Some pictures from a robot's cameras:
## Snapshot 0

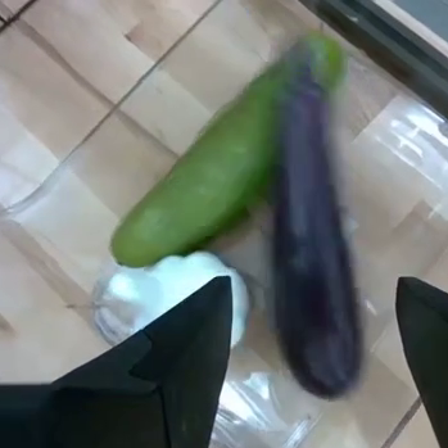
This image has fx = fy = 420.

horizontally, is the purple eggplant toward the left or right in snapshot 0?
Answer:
right
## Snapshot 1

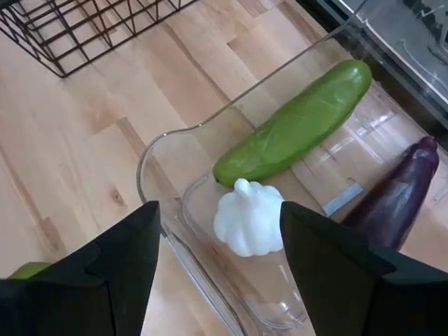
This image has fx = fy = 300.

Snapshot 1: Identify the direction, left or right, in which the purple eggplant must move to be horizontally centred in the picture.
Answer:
left
